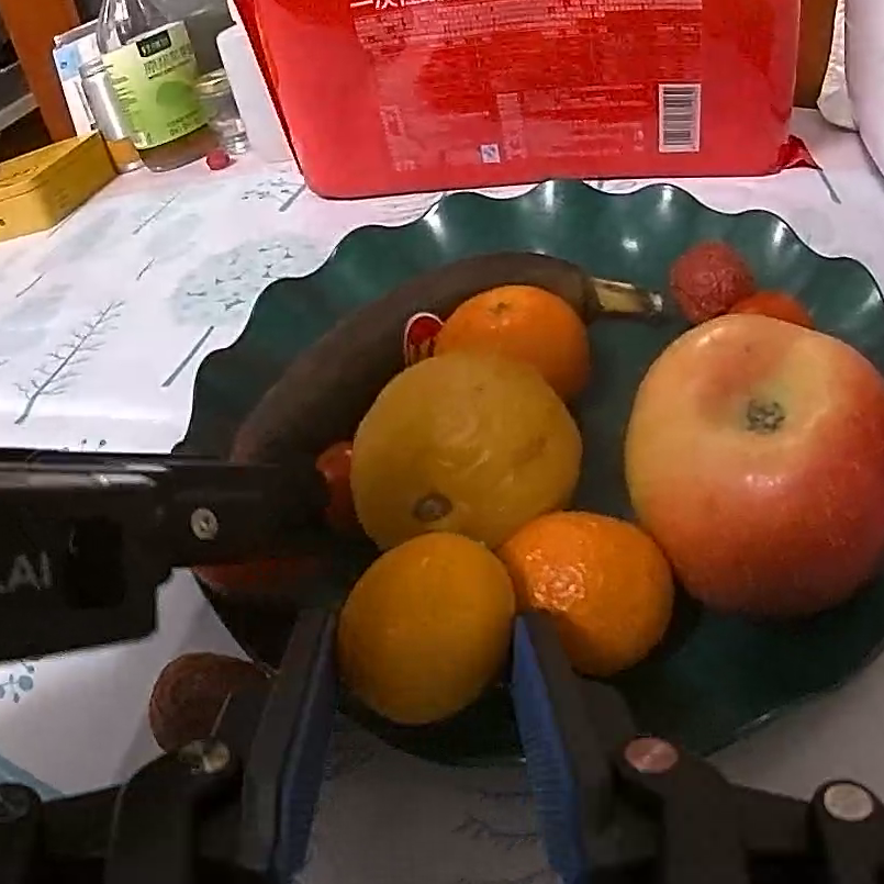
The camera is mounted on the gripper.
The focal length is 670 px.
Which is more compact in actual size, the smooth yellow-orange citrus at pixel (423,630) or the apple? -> The smooth yellow-orange citrus
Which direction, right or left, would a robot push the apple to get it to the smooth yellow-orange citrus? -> Left
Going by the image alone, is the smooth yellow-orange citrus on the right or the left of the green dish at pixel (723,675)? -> Left
